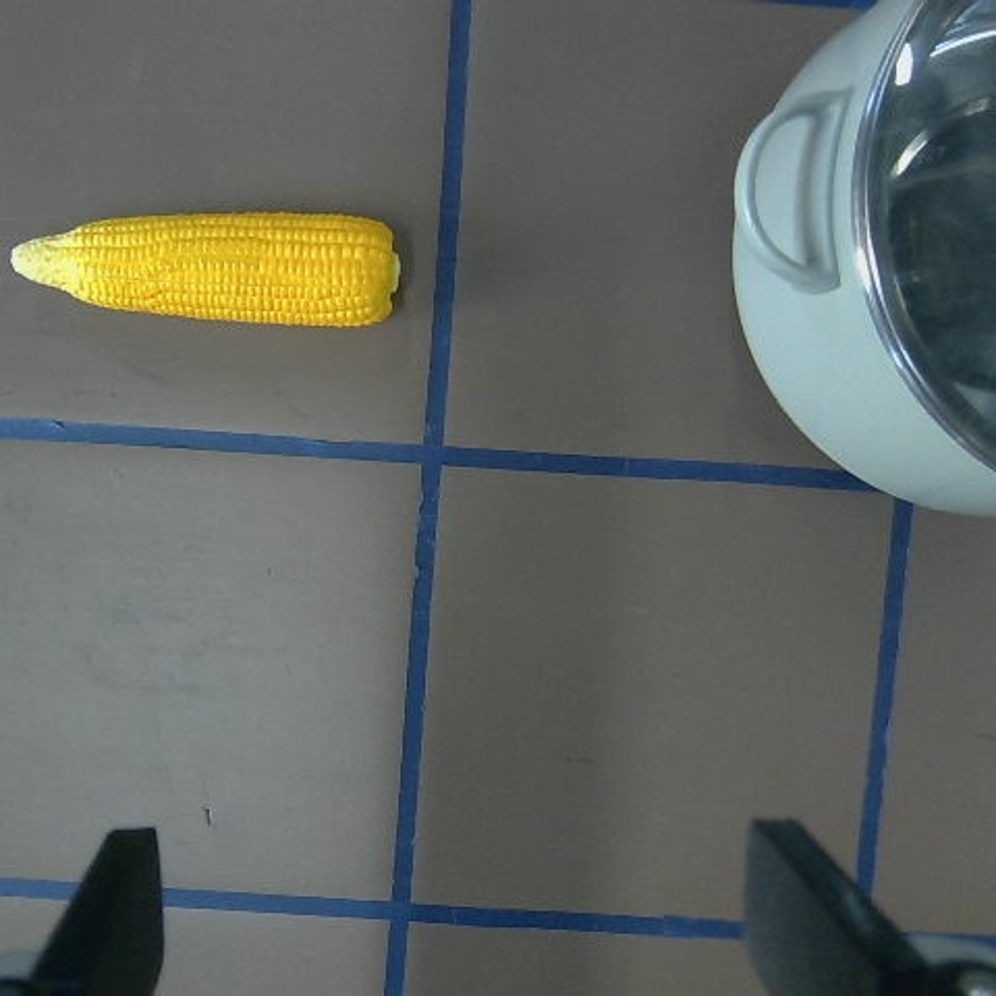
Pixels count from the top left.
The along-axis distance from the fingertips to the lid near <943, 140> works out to 11 in.
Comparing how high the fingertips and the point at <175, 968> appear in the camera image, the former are higher.
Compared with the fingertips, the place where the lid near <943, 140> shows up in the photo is higher.
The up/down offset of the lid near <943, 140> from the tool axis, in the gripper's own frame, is 8 in up.
